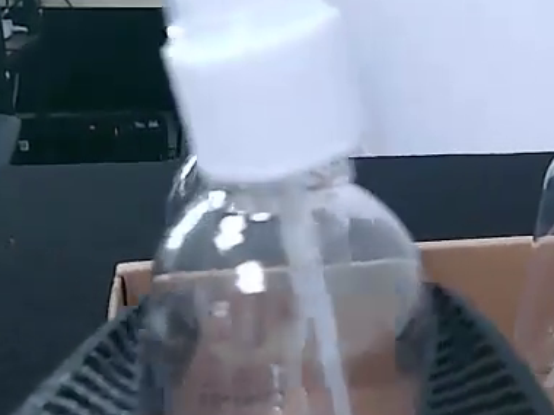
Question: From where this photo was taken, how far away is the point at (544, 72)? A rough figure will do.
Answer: 69 centimeters

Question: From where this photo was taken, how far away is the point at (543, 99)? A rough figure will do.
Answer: 70 centimeters

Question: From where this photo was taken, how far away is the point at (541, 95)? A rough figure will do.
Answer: 70 centimeters

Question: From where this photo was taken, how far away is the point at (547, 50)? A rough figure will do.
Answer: 68 centimeters

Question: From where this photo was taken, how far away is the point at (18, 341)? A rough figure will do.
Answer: 23 centimeters

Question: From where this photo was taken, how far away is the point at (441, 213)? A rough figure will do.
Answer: 32 centimeters

